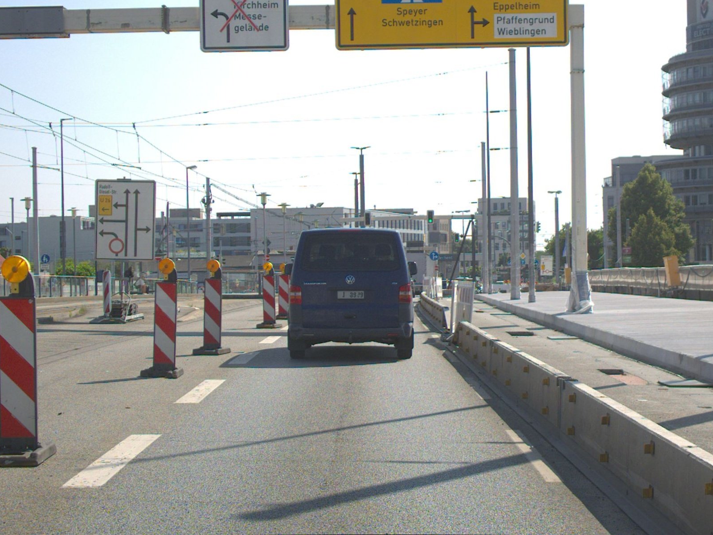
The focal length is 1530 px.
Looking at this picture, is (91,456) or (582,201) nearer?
(91,456)

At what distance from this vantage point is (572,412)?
12125mm

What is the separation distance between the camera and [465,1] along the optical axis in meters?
37.9

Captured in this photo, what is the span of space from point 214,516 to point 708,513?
2948 mm

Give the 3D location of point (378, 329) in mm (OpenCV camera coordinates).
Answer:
(314, 874, 21600)

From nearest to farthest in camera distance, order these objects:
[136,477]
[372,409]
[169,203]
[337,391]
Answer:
[136,477] → [372,409] → [337,391] → [169,203]

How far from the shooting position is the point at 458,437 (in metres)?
12.8

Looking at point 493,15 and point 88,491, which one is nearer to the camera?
point 88,491

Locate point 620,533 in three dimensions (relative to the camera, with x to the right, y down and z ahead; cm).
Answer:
(145, 145, 839)

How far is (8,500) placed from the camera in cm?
934

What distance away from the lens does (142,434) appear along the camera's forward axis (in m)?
12.9

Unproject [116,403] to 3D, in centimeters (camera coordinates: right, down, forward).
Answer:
(-248, 139, 1579)

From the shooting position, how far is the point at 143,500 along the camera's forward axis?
9441mm

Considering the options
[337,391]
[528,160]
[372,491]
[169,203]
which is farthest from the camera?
[528,160]

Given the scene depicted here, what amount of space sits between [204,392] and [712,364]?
6.90 metres

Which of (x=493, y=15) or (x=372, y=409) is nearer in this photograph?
(x=372, y=409)

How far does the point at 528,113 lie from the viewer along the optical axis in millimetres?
58961

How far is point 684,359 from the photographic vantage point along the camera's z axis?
21.6 metres

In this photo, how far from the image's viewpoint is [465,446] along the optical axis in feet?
39.9

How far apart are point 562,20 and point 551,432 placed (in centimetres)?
2624

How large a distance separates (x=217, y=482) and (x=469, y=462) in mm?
1980

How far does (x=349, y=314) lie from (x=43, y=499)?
1240 cm

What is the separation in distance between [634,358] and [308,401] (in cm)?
979
